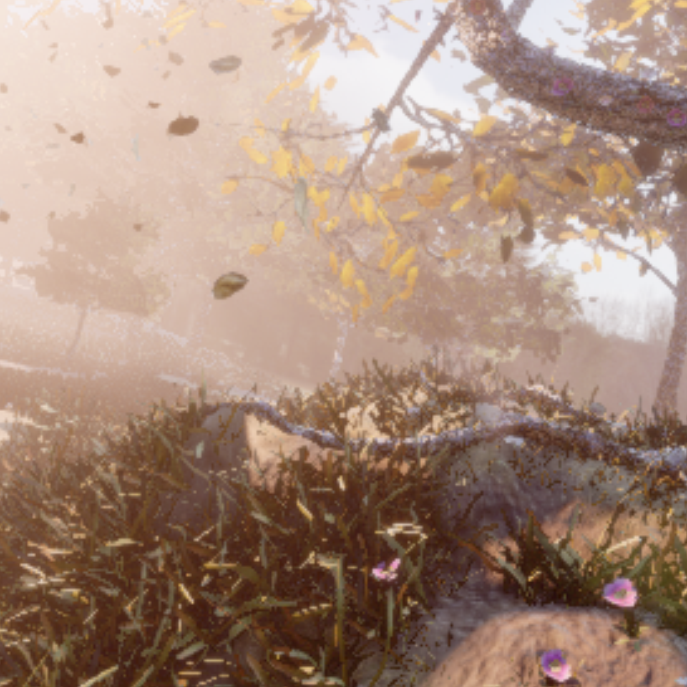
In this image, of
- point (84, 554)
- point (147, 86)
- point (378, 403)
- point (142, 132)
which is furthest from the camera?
point (147, 86)

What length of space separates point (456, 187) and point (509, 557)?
38.9 metres

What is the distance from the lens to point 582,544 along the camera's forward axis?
1030 cm

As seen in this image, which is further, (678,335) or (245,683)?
(678,335)

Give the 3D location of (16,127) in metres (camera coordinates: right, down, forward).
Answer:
(-27.94, -18.72, 66.94)

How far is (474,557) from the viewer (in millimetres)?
10331

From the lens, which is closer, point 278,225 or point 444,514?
point 444,514

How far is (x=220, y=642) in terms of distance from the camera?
9.11 metres

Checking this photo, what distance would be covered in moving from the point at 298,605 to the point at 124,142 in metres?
47.8

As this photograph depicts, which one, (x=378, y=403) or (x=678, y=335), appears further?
(x=678, y=335)

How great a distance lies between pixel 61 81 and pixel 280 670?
222ft

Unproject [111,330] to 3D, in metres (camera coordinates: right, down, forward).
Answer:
(-22.50, -1.68, 78.87)

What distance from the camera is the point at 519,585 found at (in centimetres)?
911

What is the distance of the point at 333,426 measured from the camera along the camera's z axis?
1332cm

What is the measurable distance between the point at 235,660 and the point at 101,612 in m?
1.61

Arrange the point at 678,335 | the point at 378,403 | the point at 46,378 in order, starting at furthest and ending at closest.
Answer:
the point at 678,335, the point at 46,378, the point at 378,403

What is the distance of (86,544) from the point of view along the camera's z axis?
9.74 metres

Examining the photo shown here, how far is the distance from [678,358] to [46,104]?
56.6m

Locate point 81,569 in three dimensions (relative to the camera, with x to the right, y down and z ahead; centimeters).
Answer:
(-297, 249, 957)

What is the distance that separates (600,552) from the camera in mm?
9118

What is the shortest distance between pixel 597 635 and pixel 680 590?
128 centimetres

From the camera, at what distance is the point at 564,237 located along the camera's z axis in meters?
39.6

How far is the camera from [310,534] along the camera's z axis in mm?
9651
